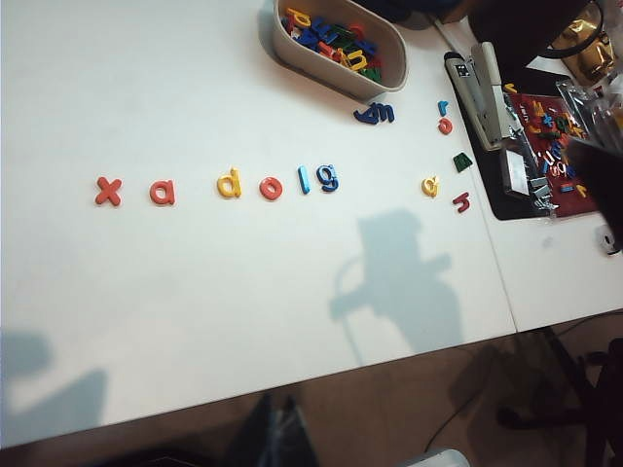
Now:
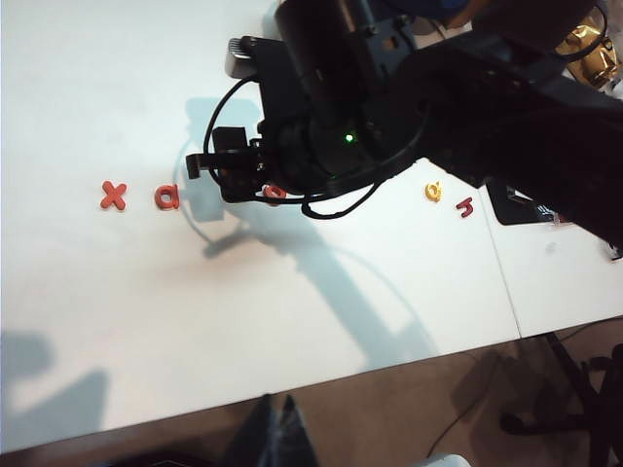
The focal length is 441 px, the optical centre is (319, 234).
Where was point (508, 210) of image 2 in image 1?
[505, 205]
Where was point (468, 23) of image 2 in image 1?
[465, 18]
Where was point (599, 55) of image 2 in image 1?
[595, 50]
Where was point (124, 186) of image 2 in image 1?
[118, 181]
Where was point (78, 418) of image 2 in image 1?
[74, 415]
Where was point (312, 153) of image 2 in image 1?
moved
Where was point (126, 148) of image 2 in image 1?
[120, 143]
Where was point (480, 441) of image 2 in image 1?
[477, 435]
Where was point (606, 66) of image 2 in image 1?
[603, 61]
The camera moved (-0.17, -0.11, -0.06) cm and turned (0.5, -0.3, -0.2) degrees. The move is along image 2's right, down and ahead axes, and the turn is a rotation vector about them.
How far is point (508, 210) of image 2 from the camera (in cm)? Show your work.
Match in image 1: (505, 205)
Lens distortion: small
With the camera's turn undone = (505, 205) rotated by (-0.5, 0.3, 0.2) degrees = (508, 209)
Shift in y = 209 - 210 = -1 px, too small to triangulate
Depth ≈ 66.7 cm
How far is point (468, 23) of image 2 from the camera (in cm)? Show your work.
Match in image 1: (465, 18)
Lens distortion: small
With the camera's turn undone = (465, 18) rotated by (-0.5, 0.3, 0.2) degrees = (468, 23)
Shift in x = 468 - 468 = 0 px, too small to triangulate
Depth ≈ 77.7 cm
